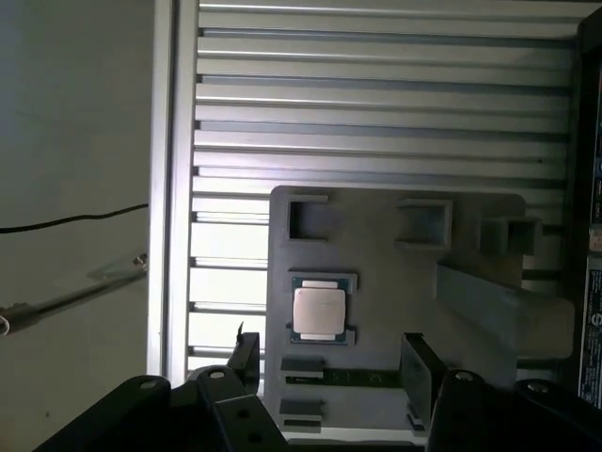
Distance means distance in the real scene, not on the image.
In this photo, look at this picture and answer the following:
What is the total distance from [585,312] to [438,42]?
255 mm

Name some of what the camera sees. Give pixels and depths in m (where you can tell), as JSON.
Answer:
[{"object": "plate", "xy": [376, 282], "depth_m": 0.317}, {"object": "cpu", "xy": [318, 309], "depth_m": 0.304}, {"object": "thin black cable", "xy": [75, 218]}]

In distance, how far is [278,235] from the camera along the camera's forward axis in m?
0.316

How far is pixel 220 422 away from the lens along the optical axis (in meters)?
0.082

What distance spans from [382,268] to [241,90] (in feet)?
0.639

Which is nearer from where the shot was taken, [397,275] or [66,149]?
[397,275]

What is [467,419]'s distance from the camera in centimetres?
8.4

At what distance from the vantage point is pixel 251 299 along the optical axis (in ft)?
1.072

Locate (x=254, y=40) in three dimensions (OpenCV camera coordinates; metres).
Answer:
(-0.041, -0.163, 0.318)

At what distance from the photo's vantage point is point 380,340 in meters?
0.319

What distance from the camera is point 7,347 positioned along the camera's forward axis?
3.939ft

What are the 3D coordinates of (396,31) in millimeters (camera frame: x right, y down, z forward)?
(81, -170, 316)

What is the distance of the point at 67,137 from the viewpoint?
1179 mm

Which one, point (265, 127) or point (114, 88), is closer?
point (265, 127)

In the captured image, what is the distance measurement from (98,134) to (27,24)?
406mm

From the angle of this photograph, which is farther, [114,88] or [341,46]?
[114,88]

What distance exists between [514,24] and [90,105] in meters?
1.234

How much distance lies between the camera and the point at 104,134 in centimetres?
117.6
